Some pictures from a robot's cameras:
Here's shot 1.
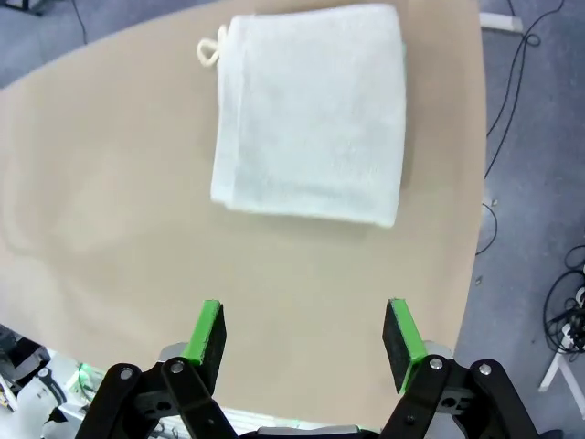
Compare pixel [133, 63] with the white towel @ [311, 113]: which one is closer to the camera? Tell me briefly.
Looks like the white towel @ [311, 113].

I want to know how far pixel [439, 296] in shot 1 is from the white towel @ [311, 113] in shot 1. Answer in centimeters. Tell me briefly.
roughly 25.3 centimeters

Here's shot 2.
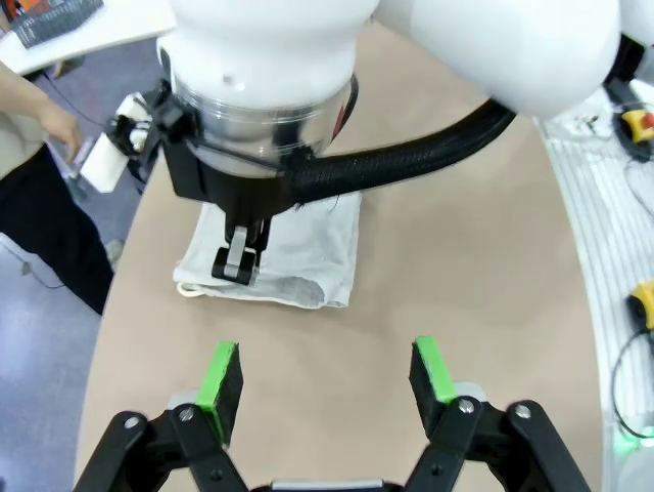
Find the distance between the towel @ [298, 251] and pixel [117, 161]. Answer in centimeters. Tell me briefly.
roughly 23.7 centimeters

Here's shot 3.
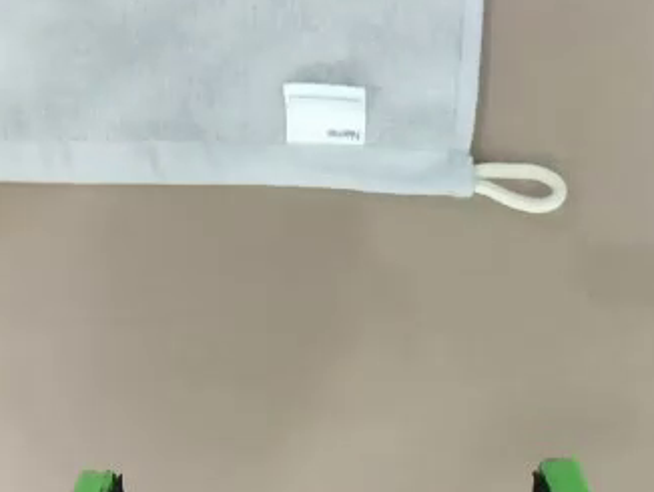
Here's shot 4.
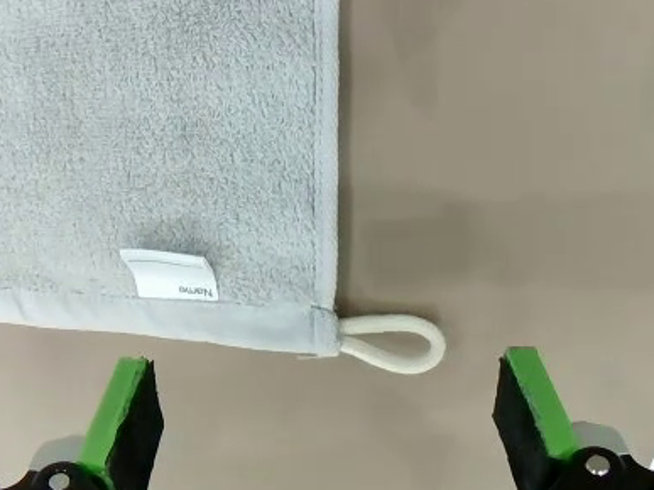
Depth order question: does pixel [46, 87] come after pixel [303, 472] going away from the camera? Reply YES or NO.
NO

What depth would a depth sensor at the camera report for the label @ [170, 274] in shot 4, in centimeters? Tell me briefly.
Somewhere near 21.2 centimeters.

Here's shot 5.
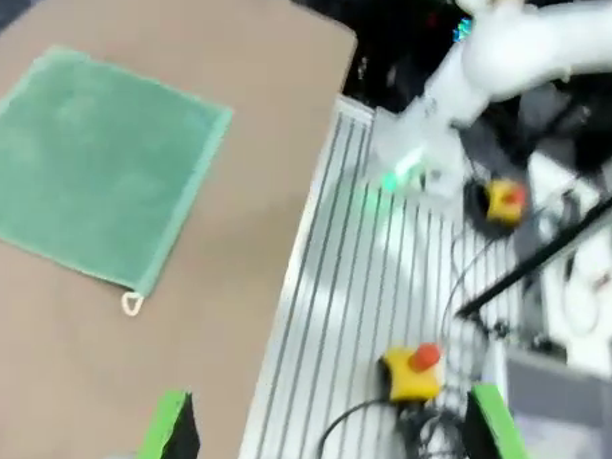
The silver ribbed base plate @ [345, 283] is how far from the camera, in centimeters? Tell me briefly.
81.9 centimeters or so.

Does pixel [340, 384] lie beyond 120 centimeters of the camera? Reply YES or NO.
NO

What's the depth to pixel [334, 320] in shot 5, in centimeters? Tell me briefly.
About 77.5 centimeters from the camera.

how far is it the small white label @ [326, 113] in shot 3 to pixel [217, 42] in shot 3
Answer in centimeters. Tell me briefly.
I'd say 5.1 centimeters.

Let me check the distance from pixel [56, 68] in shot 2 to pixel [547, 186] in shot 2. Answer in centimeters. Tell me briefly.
Looks like 352.1 centimeters.

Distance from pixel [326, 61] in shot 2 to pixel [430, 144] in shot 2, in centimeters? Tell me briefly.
Roughly 6.2 centimeters in a straight line.

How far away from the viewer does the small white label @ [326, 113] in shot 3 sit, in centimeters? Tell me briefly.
The small white label @ [326, 113] in shot 3 sits about 27.9 centimeters away.

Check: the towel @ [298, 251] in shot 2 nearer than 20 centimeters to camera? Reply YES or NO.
NO

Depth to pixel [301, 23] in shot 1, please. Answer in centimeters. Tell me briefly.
Somewhere near 26.1 centimeters.

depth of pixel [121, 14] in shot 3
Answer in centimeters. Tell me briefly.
Around 27.5 centimeters.

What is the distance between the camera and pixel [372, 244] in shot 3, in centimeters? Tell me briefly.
29.1 centimeters, roughly.

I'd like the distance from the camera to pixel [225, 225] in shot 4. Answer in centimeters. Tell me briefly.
About 20.1 centimeters from the camera.

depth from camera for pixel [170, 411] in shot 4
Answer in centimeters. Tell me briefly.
Somewhere near 24.1 centimeters.

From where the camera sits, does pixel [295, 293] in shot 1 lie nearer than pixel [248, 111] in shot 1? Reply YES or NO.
NO

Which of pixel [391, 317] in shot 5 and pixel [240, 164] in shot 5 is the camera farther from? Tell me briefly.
Pixel [391, 317] in shot 5 sits farther back.

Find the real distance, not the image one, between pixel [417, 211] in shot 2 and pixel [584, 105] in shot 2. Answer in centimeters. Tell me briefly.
Around 57.0 centimeters.

